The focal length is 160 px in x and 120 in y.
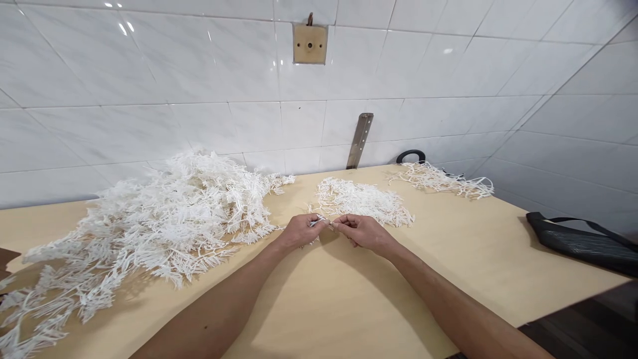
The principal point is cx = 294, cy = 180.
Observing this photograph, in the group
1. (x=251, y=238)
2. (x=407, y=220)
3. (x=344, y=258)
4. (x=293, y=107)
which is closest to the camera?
(x=344, y=258)

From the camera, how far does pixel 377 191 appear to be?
521mm

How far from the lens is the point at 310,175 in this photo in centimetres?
64.6

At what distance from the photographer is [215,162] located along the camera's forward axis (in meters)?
0.465

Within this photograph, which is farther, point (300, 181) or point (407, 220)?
point (300, 181)

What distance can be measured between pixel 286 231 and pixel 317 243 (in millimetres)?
102

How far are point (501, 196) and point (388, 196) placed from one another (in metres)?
1.613

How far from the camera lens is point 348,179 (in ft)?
2.099

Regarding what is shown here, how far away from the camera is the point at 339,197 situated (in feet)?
1.710

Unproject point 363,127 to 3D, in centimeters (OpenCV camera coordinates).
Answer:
(25.9, -26.3, 59.0)

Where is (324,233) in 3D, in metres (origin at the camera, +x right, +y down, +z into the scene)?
(0.079, 0.187, 0.417)

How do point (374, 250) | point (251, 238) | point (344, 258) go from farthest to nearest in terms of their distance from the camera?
point (251, 238), point (344, 258), point (374, 250)

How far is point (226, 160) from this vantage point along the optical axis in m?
0.533

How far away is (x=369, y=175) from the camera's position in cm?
66.2

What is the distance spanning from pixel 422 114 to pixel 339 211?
0.639 metres

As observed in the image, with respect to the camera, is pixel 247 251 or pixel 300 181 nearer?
pixel 247 251

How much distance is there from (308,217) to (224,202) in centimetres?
23.4

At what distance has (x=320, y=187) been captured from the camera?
0.573 metres

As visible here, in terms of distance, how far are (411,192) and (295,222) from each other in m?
0.468

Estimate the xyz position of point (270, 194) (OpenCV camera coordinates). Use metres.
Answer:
(-0.083, 0.067, 0.549)

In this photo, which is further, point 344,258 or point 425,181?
point 425,181

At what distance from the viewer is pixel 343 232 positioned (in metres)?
0.351

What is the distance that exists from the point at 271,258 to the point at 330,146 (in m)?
0.536
